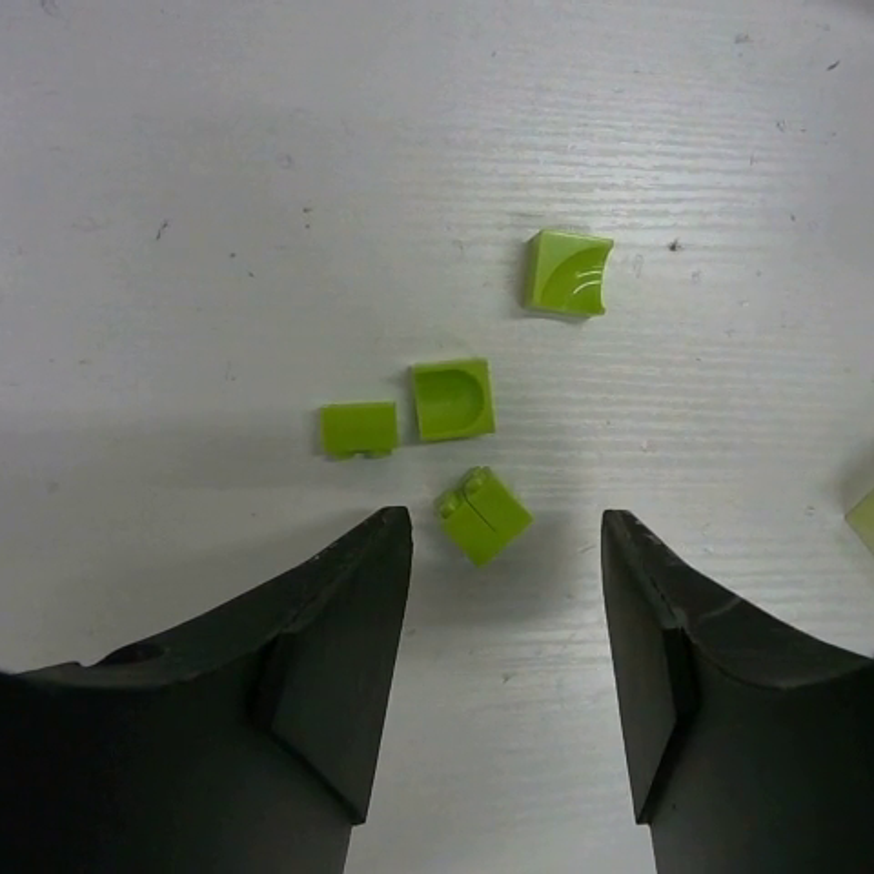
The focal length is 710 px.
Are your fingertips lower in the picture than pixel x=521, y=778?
No.
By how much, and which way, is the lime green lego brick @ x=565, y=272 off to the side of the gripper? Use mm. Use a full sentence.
With respect to the gripper tips, the lateral displacement of the lime green lego brick @ x=565, y=272 is 11mm right.
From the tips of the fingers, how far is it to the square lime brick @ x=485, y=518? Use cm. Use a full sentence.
From the fingertips, the distance to the square lime brick @ x=485, y=518 comes to 0.7cm.
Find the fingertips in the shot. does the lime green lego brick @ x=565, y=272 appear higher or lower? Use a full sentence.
In the shot, the lime green lego brick @ x=565, y=272 appears higher than the fingertips.
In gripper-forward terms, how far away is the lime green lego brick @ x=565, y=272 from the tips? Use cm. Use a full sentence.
Only counting the approach direction, the lime green lego brick @ x=565, y=272 is forward of the fingertip plane by 4.2cm.
